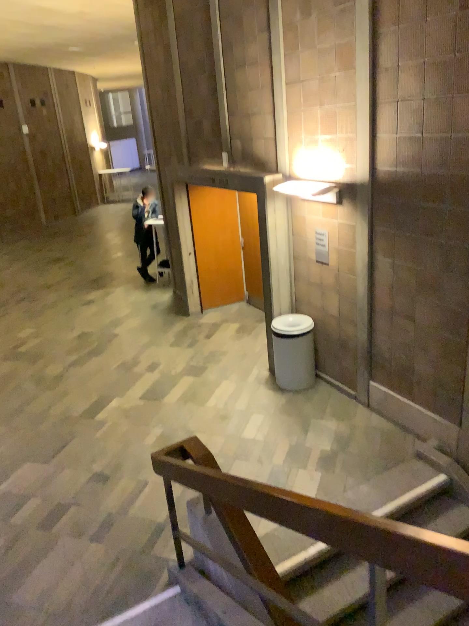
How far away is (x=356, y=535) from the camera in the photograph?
1379mm

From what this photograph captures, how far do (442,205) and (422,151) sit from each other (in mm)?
431

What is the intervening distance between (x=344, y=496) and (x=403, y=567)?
9.99ft

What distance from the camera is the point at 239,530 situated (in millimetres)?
2607

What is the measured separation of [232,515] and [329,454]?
7.14 ft

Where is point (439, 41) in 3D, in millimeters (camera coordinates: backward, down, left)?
(-3545, -1804, -1408)

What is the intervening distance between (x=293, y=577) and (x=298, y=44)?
431 centimetres

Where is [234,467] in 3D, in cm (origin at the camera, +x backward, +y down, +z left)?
(-451, 140, -1)

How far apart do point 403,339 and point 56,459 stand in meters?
3.35

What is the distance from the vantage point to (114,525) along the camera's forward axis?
3.98 m

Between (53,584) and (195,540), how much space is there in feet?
3.60

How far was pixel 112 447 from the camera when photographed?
492 centimetres

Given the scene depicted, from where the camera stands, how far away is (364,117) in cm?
427

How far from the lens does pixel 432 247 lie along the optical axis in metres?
4.04

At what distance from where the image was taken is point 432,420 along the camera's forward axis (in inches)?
175

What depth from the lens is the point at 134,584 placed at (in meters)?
3.44

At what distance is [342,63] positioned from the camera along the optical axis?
4.39 metres

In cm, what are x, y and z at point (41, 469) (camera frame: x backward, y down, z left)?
(-472, 148, 175)
